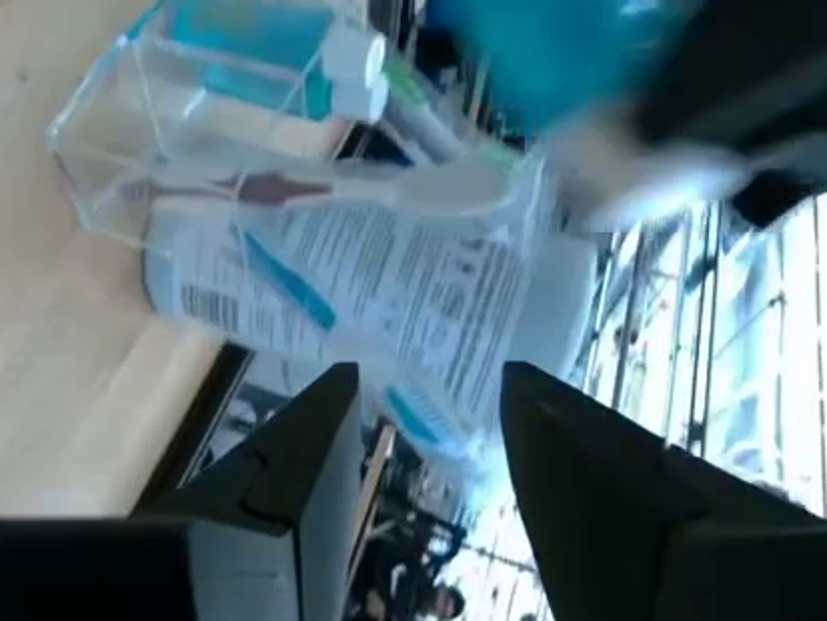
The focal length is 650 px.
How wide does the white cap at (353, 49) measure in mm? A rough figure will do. 27 mm
